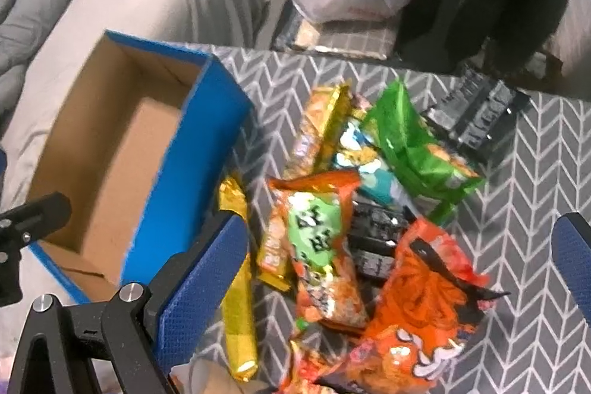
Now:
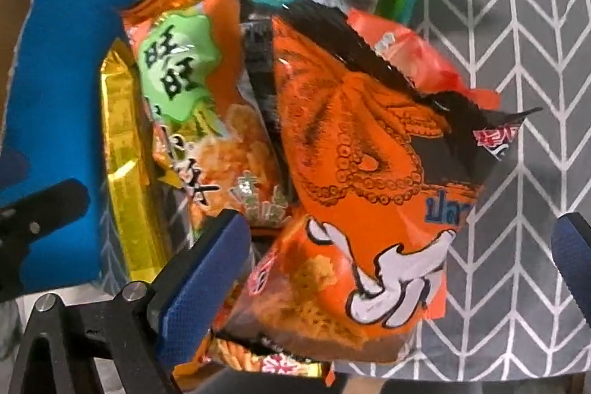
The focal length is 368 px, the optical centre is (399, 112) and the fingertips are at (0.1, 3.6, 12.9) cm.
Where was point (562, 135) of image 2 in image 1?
[519, 298]
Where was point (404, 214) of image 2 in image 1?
[447, 334]
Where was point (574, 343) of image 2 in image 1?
out of view
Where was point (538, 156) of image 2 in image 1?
[503, 308]
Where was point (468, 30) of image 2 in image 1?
[478, 231]
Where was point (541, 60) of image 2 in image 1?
[517, 255]
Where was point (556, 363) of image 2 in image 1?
out of view
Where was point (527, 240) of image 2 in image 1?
[488, 351]
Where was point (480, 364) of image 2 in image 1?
out of view
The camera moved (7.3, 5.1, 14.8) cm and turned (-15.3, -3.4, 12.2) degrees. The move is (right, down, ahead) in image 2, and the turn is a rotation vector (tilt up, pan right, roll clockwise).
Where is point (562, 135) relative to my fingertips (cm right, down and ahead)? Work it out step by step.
In image 1: (519, 298)
Lens distortion: too large to triangulate
Depth by eye: about 19.1 cm
Right of the camera: about 9.1 cm
Down from the camera: about 1.3 cm
From the fingertips = (right, down, depth) - fingertips = (9.1, 1.3, 19.1) - (0.1, 3.6, 12.9) = (9.0, -2.3, 6.2) cm
If I closed now, would that point be between the fingertips? no
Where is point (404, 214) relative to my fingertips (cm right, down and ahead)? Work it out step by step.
In image 1: (447, 334)
Lens distortion: too large to triangulate
Depth by eye: about 13.5 cm
Right of the camera: about 0.2 cm
Down from the camera: about 3.9 cm
From the fingertips = (right, down, depth) - fingertips = (0.2, 3.9, 13.5) - (0.1, 3.6, 12.9) = (0.1, 0.3, 0.6) cm
If I closed now, would that point be between the fingertips? maybe
